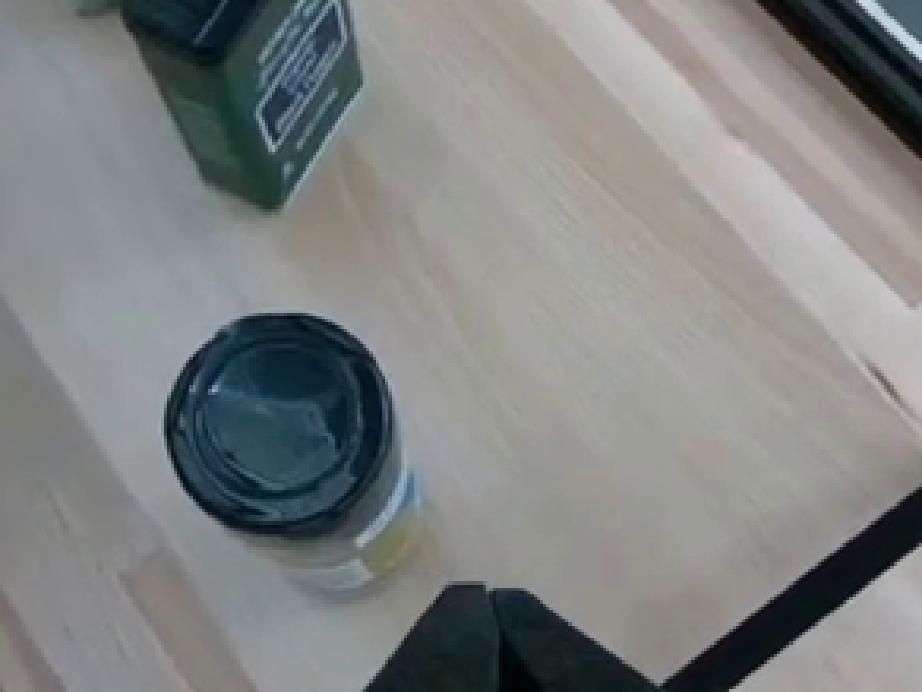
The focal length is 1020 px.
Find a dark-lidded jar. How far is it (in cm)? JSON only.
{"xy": [282, 415], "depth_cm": 20.0}
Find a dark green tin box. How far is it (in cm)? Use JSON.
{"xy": [238, 20], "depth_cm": 24.7}
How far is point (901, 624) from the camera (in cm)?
41.7
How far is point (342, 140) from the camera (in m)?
0.325
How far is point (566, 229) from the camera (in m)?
0.311
